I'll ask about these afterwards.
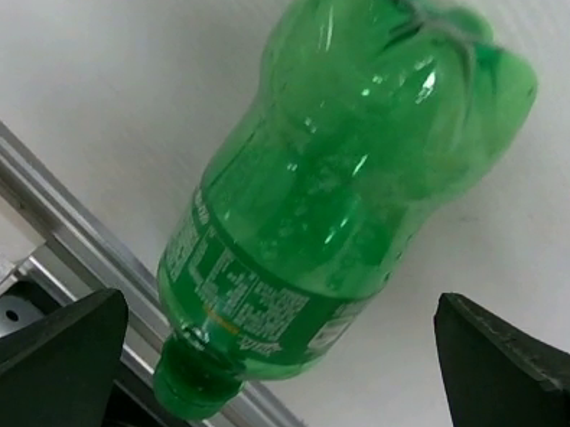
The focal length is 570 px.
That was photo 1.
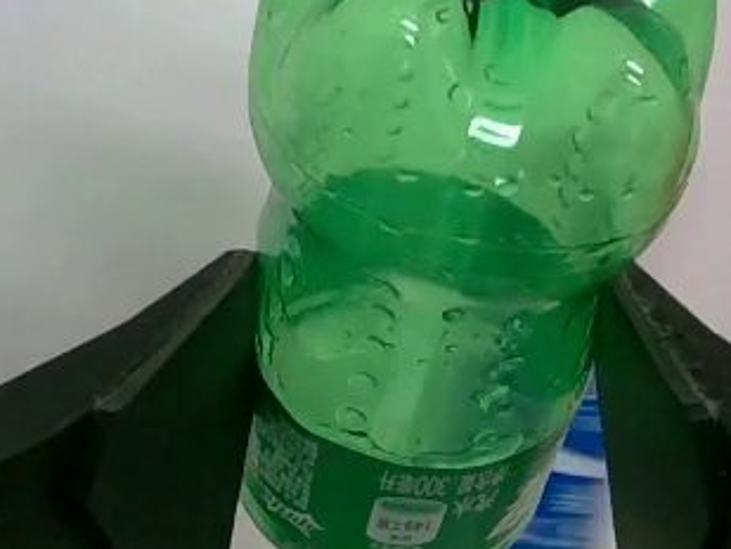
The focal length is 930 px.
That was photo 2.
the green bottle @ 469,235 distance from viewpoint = 11.4 centimeters.
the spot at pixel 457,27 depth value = 10.9 centimeters.
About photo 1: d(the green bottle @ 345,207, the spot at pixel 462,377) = 4.6 centimeters.
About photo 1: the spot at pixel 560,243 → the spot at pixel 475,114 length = 7.6 centimeters.
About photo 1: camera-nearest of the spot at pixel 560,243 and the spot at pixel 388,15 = The spot at pixel 388,15.
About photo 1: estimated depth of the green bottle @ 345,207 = 13.0 centimeters.
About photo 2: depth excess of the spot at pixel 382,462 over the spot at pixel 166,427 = 2.8 centimeters.
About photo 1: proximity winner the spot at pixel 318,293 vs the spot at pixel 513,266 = The spot at pixel 318,293.
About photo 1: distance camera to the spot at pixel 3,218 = 22.9 centimeters.
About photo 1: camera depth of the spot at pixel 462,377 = 12.3 centimeters.
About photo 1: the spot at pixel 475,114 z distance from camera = 12.5 centimeters.
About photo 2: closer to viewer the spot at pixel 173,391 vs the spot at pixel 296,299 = The spot at pixel 173,391.
